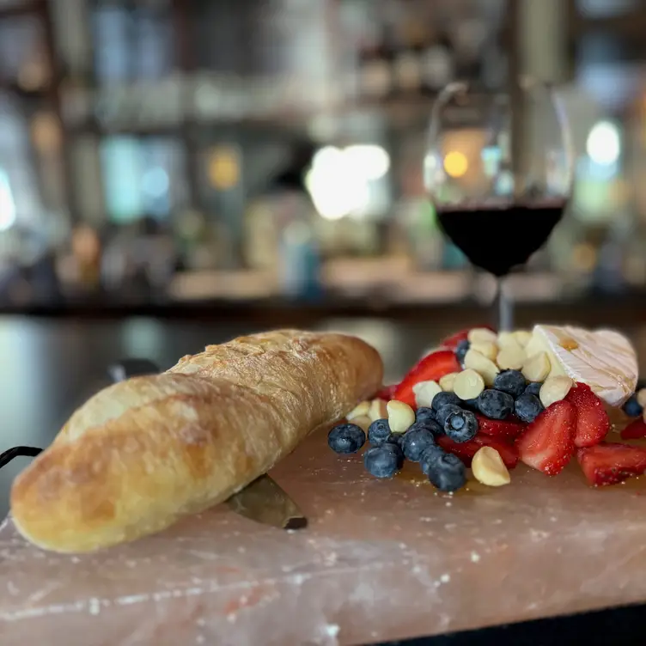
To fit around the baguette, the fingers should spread 53 millimeters.
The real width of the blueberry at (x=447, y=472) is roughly 15 millimeters.
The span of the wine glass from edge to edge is 84 millimeters.
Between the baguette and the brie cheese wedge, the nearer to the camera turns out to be the baguette.
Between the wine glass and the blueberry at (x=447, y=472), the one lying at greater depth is the wine glass.
